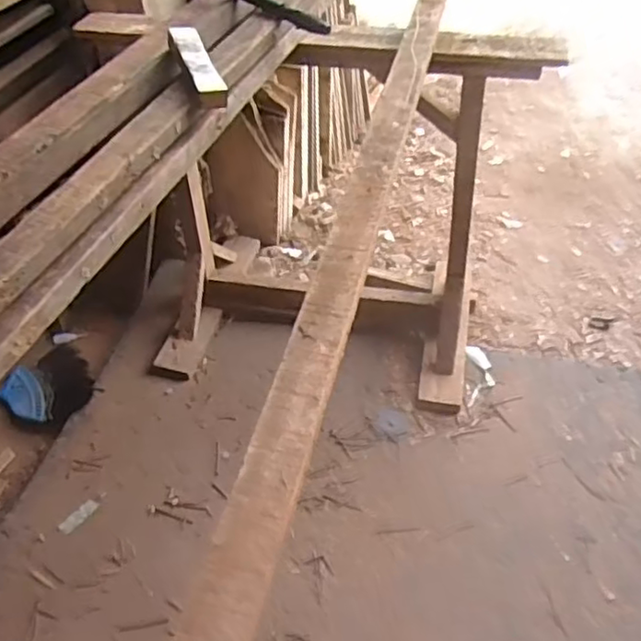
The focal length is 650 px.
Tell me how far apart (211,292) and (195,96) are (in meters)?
0.862

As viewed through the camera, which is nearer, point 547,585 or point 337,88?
point 547,585

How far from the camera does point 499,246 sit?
207.3 centimetres

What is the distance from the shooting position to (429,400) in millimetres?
1593

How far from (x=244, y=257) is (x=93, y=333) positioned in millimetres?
483

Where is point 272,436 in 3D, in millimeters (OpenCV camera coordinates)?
(-48, 116, 646)

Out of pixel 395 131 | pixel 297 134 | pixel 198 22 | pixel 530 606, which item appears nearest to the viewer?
pixel 395 131

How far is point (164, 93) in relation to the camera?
3.202ft

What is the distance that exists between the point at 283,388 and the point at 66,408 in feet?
3.712

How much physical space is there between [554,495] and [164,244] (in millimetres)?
1185

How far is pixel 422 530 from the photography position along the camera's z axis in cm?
140.3

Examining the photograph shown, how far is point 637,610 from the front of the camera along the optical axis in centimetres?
130.6

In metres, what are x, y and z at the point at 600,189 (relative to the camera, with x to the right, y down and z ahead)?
(0.969, -0.455, 2.239)

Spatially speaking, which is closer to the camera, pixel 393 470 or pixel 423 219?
pixel 393 470

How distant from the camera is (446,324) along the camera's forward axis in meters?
1.642

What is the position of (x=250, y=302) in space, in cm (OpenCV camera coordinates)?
(-19.4, -5.0, 180.4)

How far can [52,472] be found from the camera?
145.4 centimetres

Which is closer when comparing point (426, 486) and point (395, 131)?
point (395, 131)

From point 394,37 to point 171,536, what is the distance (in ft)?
3.673

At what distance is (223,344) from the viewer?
1.746 metres

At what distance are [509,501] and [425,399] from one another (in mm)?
305

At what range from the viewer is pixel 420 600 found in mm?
1307

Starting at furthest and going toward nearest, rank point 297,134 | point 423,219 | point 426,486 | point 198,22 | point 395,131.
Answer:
point 423,219, point 297,134, point 426,486, point 198,22, point 395,131
